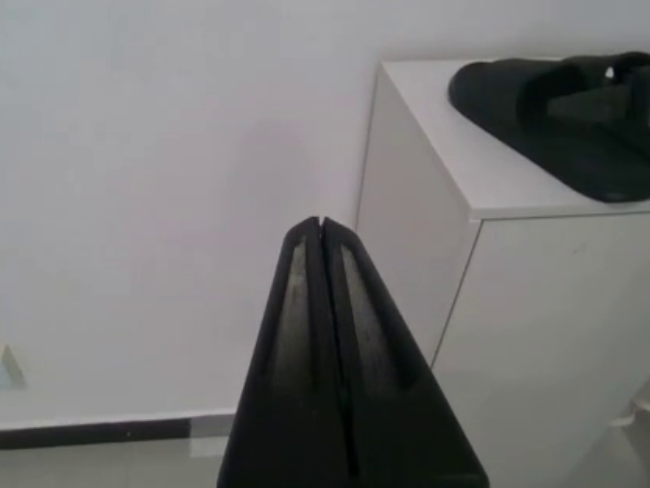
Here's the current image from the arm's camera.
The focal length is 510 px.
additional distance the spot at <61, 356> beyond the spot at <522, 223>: 32.2 cm.
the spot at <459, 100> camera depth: 37.9 cm.
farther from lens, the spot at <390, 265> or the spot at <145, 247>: The spot at <145, 247>.
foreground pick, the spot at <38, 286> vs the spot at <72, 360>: The spot at <38, 286>.
